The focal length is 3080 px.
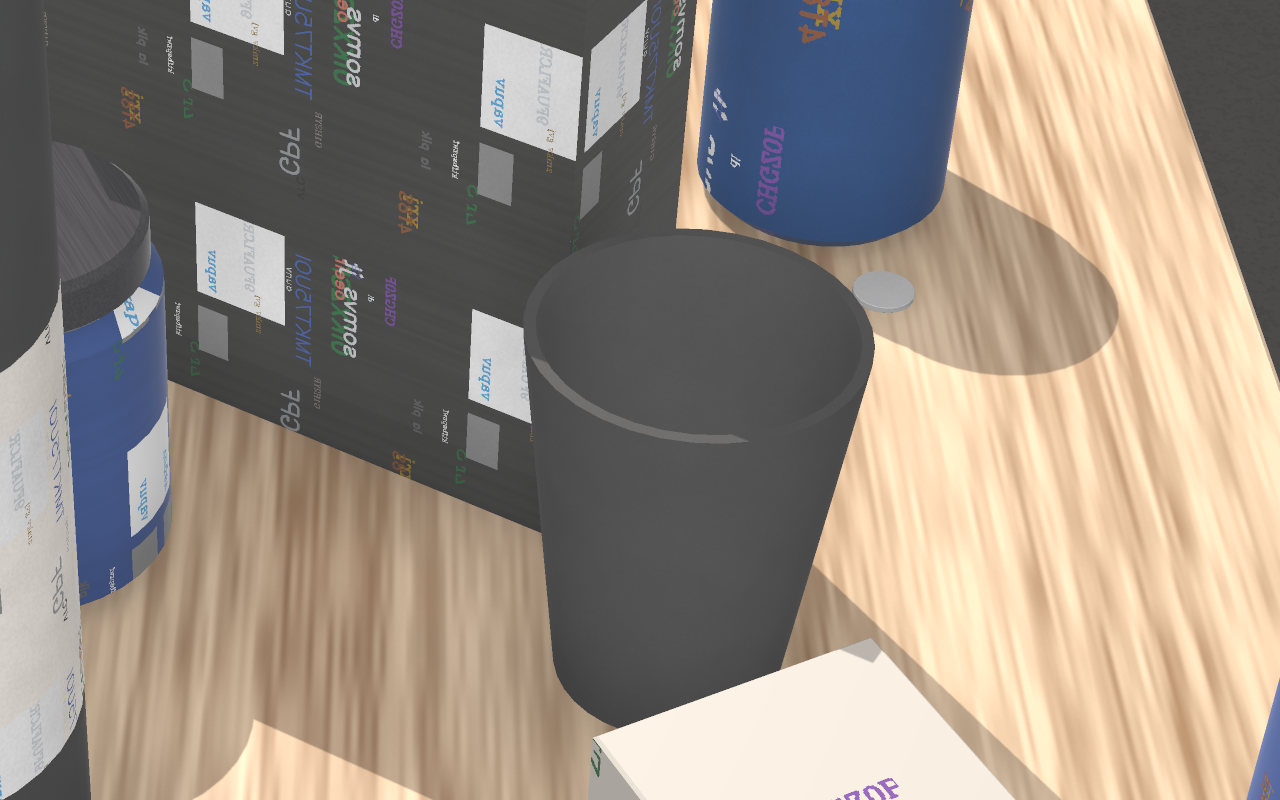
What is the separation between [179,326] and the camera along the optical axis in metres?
0.846

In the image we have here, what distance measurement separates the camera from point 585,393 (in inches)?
30.02

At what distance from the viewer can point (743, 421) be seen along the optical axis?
2.543 ft

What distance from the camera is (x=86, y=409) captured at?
742 millimetres

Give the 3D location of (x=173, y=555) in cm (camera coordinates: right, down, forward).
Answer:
(-12.2, 4.1, 80.5)

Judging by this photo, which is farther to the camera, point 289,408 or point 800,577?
point 289,408

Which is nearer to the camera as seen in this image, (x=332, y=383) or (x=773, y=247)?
(x=773, y=247)

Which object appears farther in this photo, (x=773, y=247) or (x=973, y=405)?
(x=973, y=405)

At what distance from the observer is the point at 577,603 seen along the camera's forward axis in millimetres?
745

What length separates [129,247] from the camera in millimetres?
736

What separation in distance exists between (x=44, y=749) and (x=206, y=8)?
20.0 centimetres

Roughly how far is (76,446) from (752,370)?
16.7cm

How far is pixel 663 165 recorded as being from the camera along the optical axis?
2.620 ft

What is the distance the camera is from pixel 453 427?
2.675 ft

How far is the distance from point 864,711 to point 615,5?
7.10 inches

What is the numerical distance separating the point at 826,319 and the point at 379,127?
123 millimetres

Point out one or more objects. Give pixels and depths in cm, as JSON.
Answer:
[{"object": "coin", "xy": [883, 291], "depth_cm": 91.4}]

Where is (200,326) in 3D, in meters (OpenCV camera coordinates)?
(-0.120, -0.020, 0.842)
